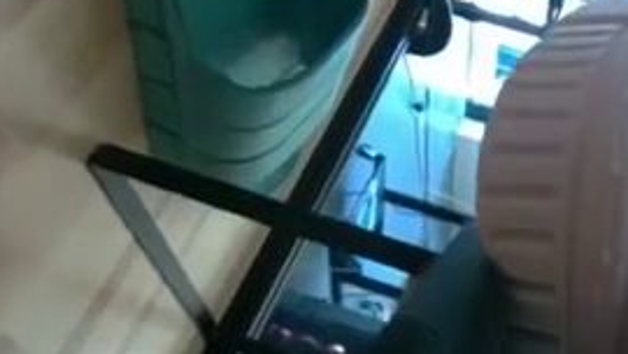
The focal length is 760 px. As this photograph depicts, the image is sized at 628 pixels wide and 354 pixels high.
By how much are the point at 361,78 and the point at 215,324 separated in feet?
0.71

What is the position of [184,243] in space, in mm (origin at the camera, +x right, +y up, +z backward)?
(-64, -34, -423)

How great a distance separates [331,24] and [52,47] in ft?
0.40

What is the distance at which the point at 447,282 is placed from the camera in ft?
0.27

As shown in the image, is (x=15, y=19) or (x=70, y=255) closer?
(x=15, y=19)

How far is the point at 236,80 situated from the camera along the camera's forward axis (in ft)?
1.08

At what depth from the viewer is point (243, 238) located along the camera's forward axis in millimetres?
495

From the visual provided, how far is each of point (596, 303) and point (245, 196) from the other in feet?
0.75

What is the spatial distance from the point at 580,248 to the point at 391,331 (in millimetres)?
26

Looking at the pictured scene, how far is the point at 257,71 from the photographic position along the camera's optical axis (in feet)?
1.12

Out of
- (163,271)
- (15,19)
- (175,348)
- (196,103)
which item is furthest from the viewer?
(175,348)

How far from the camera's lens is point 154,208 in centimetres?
38.2

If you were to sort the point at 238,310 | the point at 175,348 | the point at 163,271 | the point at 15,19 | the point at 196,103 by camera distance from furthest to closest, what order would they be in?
the point at 238,310
the point at 175,348
the point at 163,271
the point at 196,103
the point at 15,19

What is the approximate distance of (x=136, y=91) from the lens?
0.33 metres

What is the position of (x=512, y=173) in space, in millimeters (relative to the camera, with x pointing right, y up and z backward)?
(25, 0, -91)

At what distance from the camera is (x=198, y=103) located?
1.060 feet

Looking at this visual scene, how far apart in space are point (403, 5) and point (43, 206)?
0.40 metres

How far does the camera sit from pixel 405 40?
633 millimetres

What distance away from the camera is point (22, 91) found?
276 millimetres

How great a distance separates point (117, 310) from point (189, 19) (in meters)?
0.15

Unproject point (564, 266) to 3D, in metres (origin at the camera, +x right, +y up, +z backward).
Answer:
(0.029, -0.011, -0.084)

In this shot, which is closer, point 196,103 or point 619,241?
point 619,241

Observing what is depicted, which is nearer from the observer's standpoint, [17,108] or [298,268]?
[17,108]
